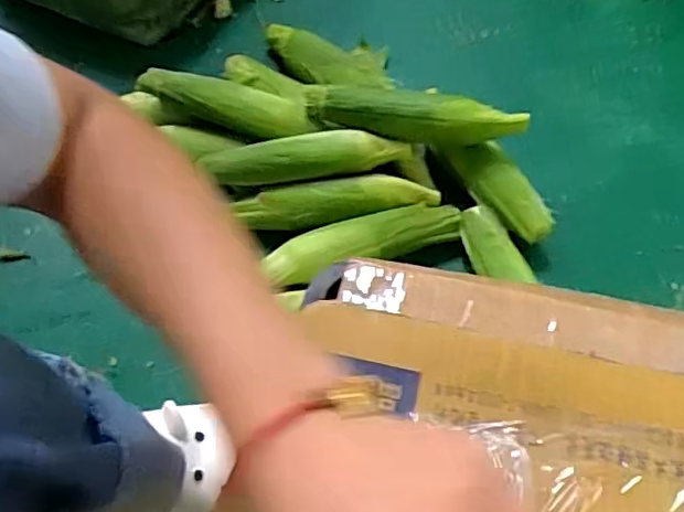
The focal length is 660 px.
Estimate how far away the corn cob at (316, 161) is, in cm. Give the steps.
Opposite edges: (206, 171), (407, 144)
True size ≈ 23.2 cm
Size in pixels = √((407 - 206)² + (171 - 144)²) = 203 px
Depth = focal length × true size / size in pixels = 660 × 23.2 / 203 = 75.4 cm
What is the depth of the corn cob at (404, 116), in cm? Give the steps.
Opposite edges: (306, 106), (526, 127)
True size ≈ 24.8 cm
Size in pixels = √((526 - 306)² + (127 - 106)²) = 221 px
Depth = focal length × true size / size in pixels = 660 × 24.8 / 221 = 74.1 cm
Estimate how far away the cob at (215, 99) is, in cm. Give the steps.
Opposite edges: (138, 76), (315, 131)
True size ≈ 22.2 cm
Size in pixels = √((315 - 138)² + (131 - 76)²) = 185 px
Depth = focal length × true size / size in pixels = 660 × 22.2 / 185 = 79.2 cm
